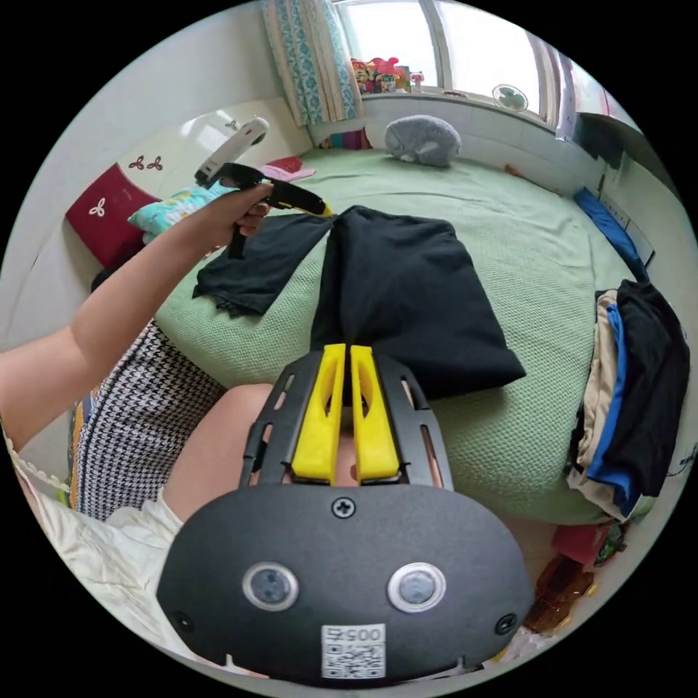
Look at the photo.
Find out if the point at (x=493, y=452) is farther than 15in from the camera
No.
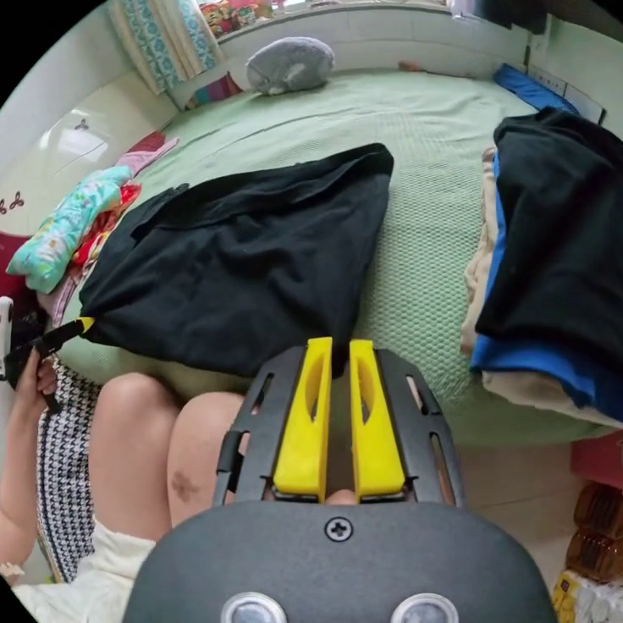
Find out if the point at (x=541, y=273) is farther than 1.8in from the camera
Yes.
